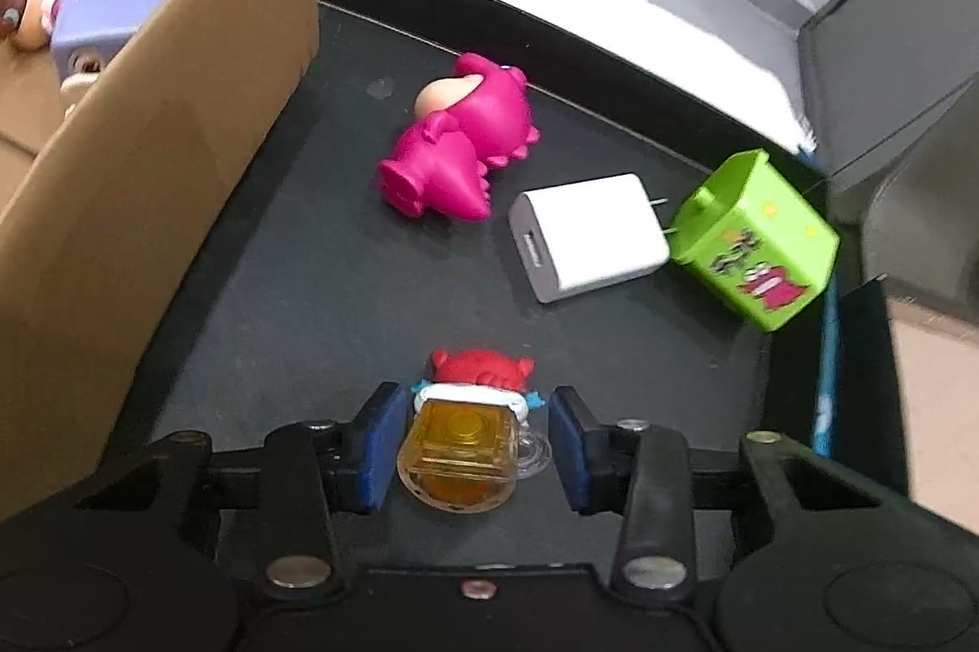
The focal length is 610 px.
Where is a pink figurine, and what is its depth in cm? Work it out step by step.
Location: (431, 169)
Opposite edges: (379, 165), (485, 165)
Apparent span = 485 − 379 = 106 px
Actual span ≈ 3.7 cm
Distance from the camera = focal length × actual span / apparent span = 610 × 3.7 / 106 = 21.3 cm
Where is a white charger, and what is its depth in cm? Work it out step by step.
Location: (580, 235)
Opposite edges: (518, 252), (654, 214)
Apparent span = √((654 − 518)² + (252 − 214)²) = 141 px
Actual span ≈ 5.3 cm
Distance from the camera = focal length × actual span / apparent span = 610 × 5.3 / 141 = 22.9 cm
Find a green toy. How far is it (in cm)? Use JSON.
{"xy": [747, 232], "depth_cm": 20.1}
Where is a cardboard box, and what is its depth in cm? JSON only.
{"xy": [2, 254], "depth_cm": 8.4}
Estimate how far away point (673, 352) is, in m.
0.231
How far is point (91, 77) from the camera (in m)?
0.163
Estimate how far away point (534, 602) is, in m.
0.053
